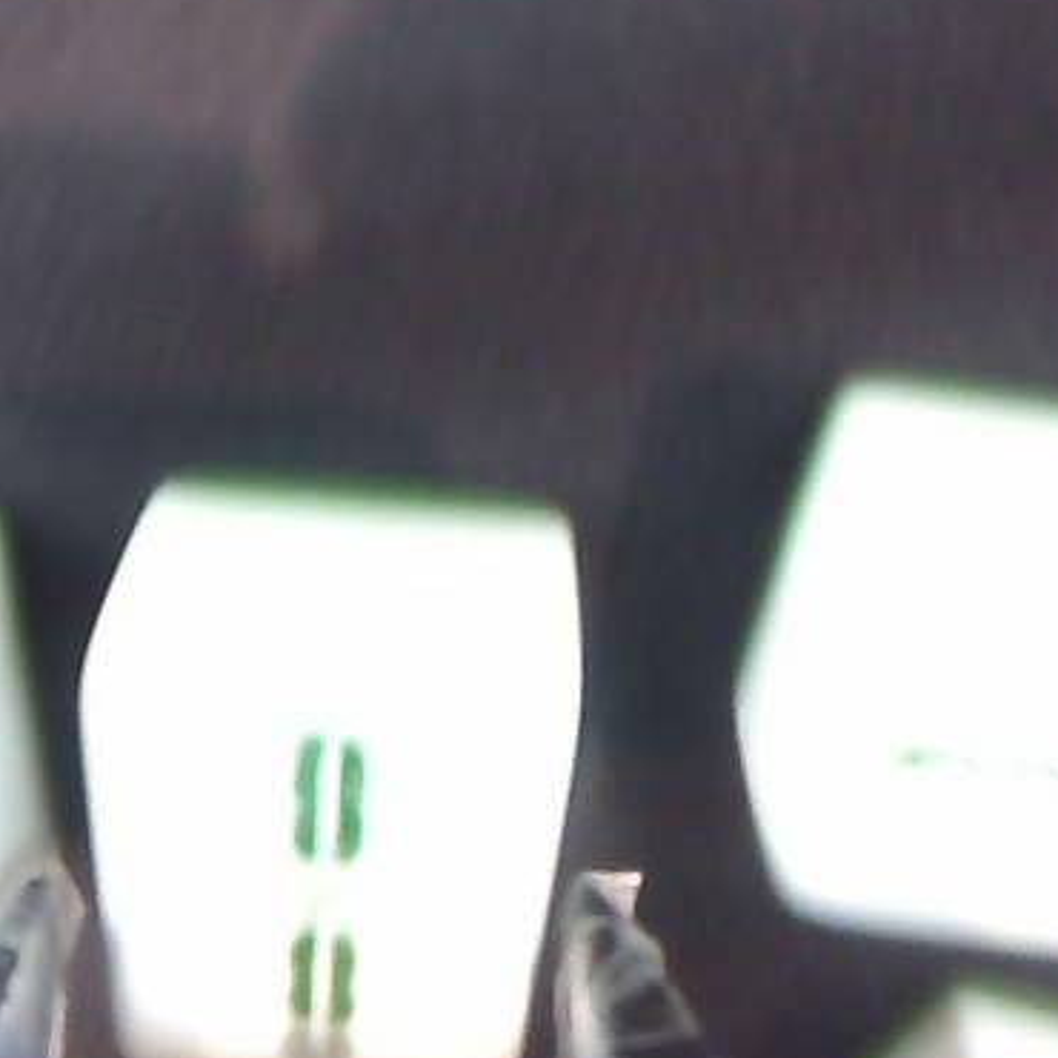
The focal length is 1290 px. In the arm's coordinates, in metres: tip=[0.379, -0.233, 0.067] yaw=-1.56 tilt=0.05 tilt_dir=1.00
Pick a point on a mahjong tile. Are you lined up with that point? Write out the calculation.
Mahjong tile: pixel (330, 776)
Going straight down, the gripper lands at: (309, 921)
Offset right in the image ≈ 0.001 m
Offset up in the image ≈ 0.015 m
Image right, in the arm's axes = (cos(yaw), sin(yaw)) = (cos(-1.56), sin(-1.56)) = (0.011, -1.000)
Image up, in the arm's axes = (-sin(yaw), cos(yaw)) = (1.000, 0.011)
Move = offset right * image right + offset up * image up = 0.001 * (0.011, -1.000) + 0.015 * (1.000, 0.011) = (0.015, -0.001) m
New position = tip + move = (0.379, -0.233) + (0.015, -0.001) = (0.394, -0.234) m
Distance to move = sqrt(0.015^2 + (-0.001)^2) = 0.015 m
Lined up (within 0.02 m)? 0.015 < 0.02, so yes
